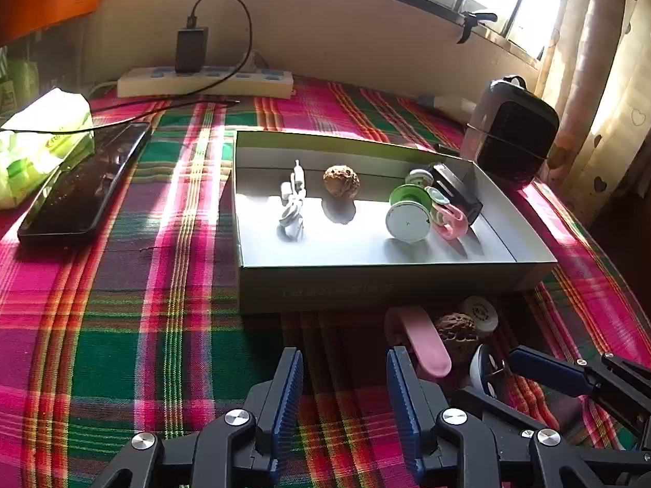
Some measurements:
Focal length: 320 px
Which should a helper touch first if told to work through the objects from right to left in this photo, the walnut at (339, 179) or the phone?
the walnut

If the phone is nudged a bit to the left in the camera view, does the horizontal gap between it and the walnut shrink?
no

